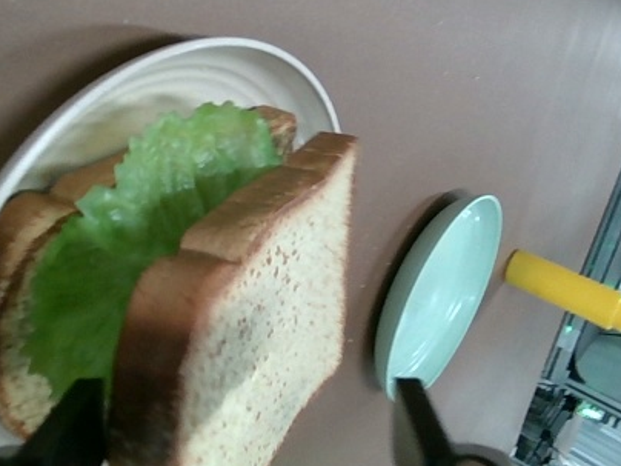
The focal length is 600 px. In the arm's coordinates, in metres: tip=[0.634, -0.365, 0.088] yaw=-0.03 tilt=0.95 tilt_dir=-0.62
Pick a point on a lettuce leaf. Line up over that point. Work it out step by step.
Lettuce leaf: at (182, 166)
Spot straight below the gripper: (250, 399)
Offset right in the picture ~ 0.032 m (measured in the arm's xy plane; from this camera angle, the point appears left of the landing spot)
Offset up in the picture ~ 0.038 m
Picture right, in the arm's axes = (cos(yaw), sin(yaw)) = (cos(-0.03), sin(-0.03)) = (1.000, -0.030)
Picture up, in the arm's axes = (-sin(yaw), cos(yaw)) = (0.030, 1.000)
Move = offset right * picture right + offset up * picture up = 0.032 * (1.000, -0.030) + 0.038 * (0.030, 1.000) = (0.033, 0.037) m
Target = tip + move = (0.634, -0.365) + (0.033, 0.037) = (0.667, -0.328) m
Length of the move = sqrt(0.033**2 + 0.037**2) = 0.050 m
Lined up before the move (within 0.02 m)? 0.050 >= 0.02, so no
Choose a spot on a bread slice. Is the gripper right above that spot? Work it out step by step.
Bread slice: at (232, 332)
Spot straight below the gripper: (250, 399)
Offset right in the picture ~ -0.009 m
Offset up in the picture ~ 0.039 m
Picture right, in the arm's axes = (cos(yaw), sin(yaw)) = (cos(-0.03), sin(-0.03)) = (1.000, -0.030)
Picture up, in the arm's axes = (-sin(yaw), cos(yaw)) = (0.030, 1.000)
Move = offset right * picture right + offset up * picture up = -0.009 * (1.000, -0.030) + 0.039 * (0.030, 1.000) = (-0.008, 0.039) m
Target = tip + move = (0.634, -0.365) + (-0.008, 0.039) = (0.626, -0.326) m
Length of the move = sqrt((-0.008)**2 + 0.039**2) = 0.040 m
Lined up (within 0.02 m)? 0.040 >= 0.02, so no
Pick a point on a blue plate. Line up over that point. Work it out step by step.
Blue plate: at (444, 271)
Spot straight below the gripper: (250, 399)
Offset right in the picture ~ 0.341 m
Offset up in the picture ~ -0.234 m (measured in the arm's xy plane; from this camera angle, the point appears above the landing spot)
Picture right, in the arm's axes = (cos(yaw), sin(yaw)) = (cos(-0.03), sin(-0.03)) = (1.000, -0.030)
Picture up, in the arm's axes = (-sin(yaw), cos(yaw)) = (0.030, 1.000)
Move = offset right * picture right + offset up * picture up = 0.341 * (1.000, -0.030) + (-0.234) * (0.030, 1.000) = (0.334, -0.244) m
Target = tip + move = (0.634, -0.365) + (0.334, -0.244) = (0.968, -0.609) m
Length of the move = sqrt(0.334**2 + (-0.244)**2) = 0.414 m
Lined up before the move (within 0.02 m)? 0.414 >= 0.02, so no
